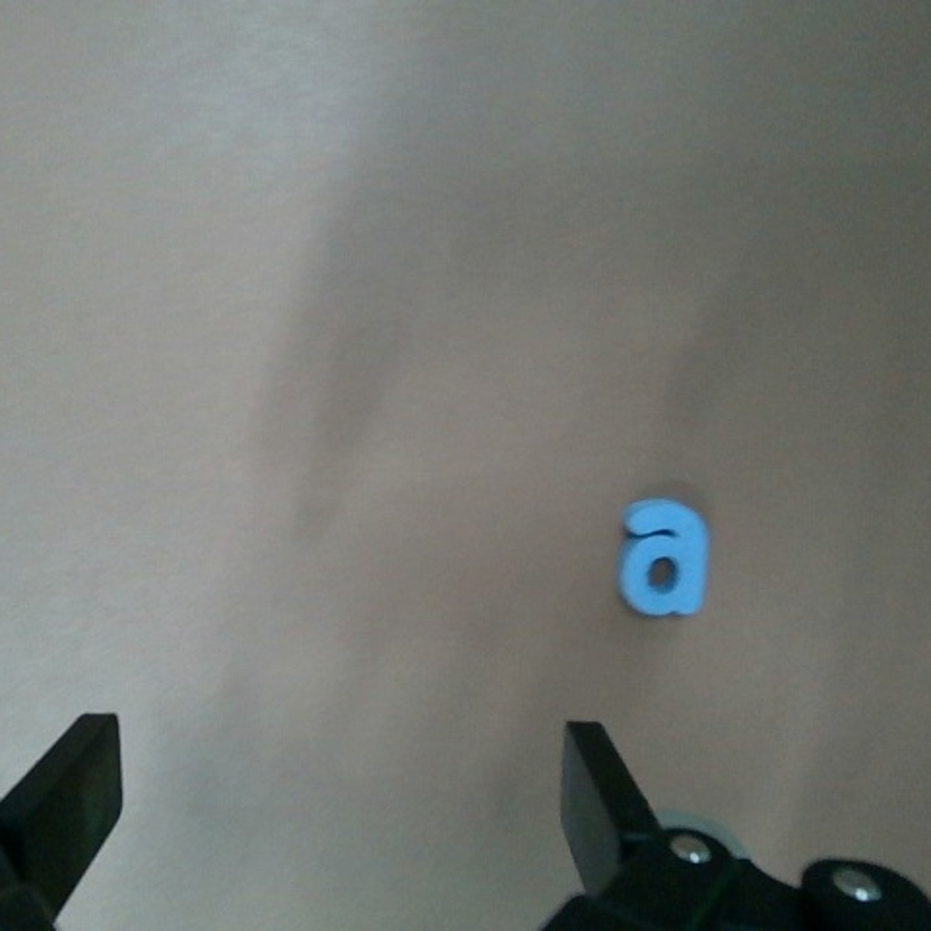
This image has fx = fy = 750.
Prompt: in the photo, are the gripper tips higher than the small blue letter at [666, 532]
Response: No.

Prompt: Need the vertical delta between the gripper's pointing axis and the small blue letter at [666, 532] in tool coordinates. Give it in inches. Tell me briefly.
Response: 1.6 inches up in the wrist view.

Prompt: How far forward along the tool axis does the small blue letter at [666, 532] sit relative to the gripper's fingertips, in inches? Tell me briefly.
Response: 2.1 inches along the approach axis.

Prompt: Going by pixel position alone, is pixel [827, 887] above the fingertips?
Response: No.

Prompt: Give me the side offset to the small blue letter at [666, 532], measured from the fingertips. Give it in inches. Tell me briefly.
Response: 3.5 inches to the right, more or less.

